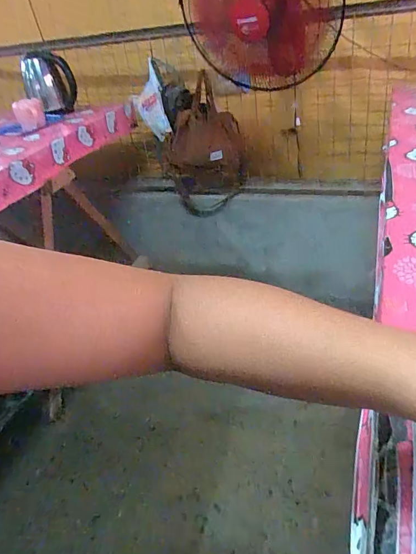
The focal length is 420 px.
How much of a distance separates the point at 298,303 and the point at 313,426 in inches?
48.77

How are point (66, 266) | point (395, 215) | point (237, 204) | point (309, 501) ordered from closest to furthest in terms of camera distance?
1. point (66, 266)
2. point (395, 215)
3. point (309, 501)
4. point (237, 204)

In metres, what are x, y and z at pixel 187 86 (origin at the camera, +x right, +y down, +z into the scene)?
(-0.076, -0.704, 1.522)

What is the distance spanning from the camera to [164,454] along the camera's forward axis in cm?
137.0

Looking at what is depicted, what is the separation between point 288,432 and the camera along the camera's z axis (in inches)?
54.29

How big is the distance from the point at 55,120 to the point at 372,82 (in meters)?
1.137

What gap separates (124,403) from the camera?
4.818ft

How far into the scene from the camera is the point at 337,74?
1.394m

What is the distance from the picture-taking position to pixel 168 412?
4.772 feet

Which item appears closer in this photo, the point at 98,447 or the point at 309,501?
the point at 309,501

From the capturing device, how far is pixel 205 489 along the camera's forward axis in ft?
4.211

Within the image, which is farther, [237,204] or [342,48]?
[237,204]

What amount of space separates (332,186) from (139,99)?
825mm

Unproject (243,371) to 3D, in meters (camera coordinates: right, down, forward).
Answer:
(0.022, 0.058, 0.260)

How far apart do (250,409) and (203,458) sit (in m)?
0.223

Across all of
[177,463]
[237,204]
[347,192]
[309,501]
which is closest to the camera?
[309,501]

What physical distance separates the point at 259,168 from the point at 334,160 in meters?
0.326

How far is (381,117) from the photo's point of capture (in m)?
1.475

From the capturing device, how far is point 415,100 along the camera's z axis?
1112 mm

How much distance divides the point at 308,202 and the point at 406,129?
2.303ft

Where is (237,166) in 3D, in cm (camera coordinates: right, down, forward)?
(12.8, -47.6, 177.5)

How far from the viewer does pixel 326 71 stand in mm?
1393

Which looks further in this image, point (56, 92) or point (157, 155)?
point (157, 155)
